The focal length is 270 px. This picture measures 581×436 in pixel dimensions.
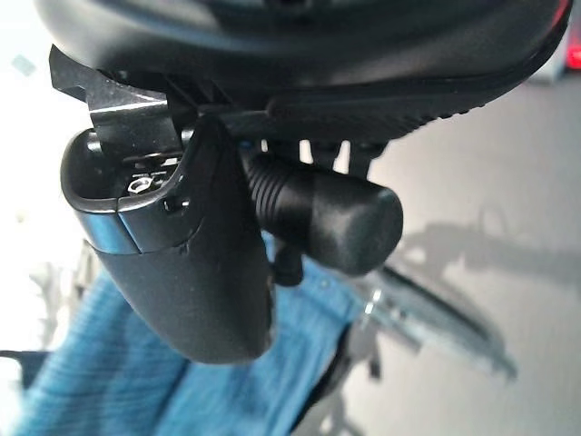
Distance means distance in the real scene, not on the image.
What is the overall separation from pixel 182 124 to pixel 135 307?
0.175ft

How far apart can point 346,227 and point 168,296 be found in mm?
58

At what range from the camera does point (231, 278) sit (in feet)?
0.255

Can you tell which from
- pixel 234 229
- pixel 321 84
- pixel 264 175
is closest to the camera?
pixel 321 84

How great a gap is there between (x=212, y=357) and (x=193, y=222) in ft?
0.176

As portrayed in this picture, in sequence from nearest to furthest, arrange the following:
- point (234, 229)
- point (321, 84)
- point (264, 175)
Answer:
1. point (321, 84)
2. point (234, 229)
3. point (264, 175)

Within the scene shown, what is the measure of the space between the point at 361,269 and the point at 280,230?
0.033 m

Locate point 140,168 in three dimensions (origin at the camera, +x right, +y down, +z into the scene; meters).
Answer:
(-0.035, -0.013, 0.063)

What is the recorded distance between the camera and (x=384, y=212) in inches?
3.72

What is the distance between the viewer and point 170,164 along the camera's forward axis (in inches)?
2.46

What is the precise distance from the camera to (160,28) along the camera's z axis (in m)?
0.044

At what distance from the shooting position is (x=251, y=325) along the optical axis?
3.52 inches

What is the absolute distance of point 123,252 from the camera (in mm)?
64

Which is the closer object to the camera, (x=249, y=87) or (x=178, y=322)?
(x=249, y=87)

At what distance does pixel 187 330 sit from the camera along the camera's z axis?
0.082 metres

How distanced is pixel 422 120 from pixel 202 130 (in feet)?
0.175

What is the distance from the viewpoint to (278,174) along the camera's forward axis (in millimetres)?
102

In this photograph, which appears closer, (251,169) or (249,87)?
(249,87)

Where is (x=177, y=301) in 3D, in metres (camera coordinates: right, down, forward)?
(-0.031, 0.020, 0.075)

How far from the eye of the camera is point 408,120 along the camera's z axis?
0.067 metres

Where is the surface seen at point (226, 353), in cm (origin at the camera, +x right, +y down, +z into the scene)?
(-2.1, 4.2, 9.1)

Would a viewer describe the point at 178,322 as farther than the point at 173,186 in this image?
Yes

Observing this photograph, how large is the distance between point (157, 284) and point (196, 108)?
0.045 m
